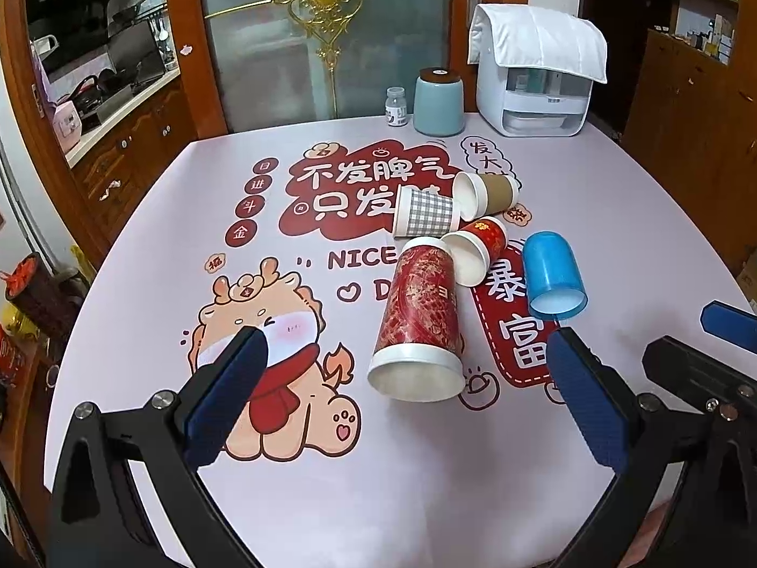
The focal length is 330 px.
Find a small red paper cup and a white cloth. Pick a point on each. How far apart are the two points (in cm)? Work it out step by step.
Small red paper cup: pixel (475, 246), depth ≈ 37.4 cm
White cloth: pixel (532, 37), depth ≈ 54.4 cm
Gap in the image plane ≈ 44.9 cm
Depth gap = 54.4 - 37.4 = 17.0 cm
Total distance = sqrt(gap in the image plane^2 + depth gap^2) = sqrt(44.9^2 + 17.0^2) = 48.0 cm
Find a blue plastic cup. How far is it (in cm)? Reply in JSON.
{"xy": [553, 278], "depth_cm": 34.4}
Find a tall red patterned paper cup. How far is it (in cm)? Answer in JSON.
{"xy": [403, 377], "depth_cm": 32.1}
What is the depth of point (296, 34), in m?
0.672
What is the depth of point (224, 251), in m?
0.461
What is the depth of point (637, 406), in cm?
6.3
